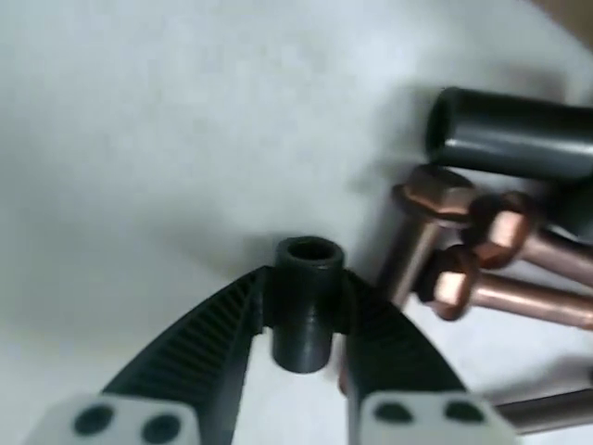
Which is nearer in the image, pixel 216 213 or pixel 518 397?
pixel 216 213

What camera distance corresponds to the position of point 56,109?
11.6 cm

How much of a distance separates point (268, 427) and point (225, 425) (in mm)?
80

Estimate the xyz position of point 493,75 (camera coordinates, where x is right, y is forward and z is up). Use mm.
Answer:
(51, 107, 36)

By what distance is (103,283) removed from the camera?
0.141 metres

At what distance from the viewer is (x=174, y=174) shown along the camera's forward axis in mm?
122

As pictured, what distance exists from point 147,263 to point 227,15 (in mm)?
80

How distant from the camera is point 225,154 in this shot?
11.8cm

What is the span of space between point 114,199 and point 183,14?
0.189 feet

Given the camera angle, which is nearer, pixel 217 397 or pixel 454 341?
pixel 217 397

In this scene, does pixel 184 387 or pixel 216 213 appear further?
pixel 216 213

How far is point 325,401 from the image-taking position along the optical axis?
0.514 ft

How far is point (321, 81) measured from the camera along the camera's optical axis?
10.8 centimetres

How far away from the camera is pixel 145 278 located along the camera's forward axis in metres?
0.140

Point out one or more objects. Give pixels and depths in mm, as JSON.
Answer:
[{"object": "black sleeve", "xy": [307, 326], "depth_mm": 122}, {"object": "white worktop", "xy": [167, 139], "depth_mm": 117}]

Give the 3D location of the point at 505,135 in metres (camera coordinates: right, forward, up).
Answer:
(0.051, 0.102, 0.020)

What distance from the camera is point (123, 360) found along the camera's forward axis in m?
0.155

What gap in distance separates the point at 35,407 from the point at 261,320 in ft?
0.370
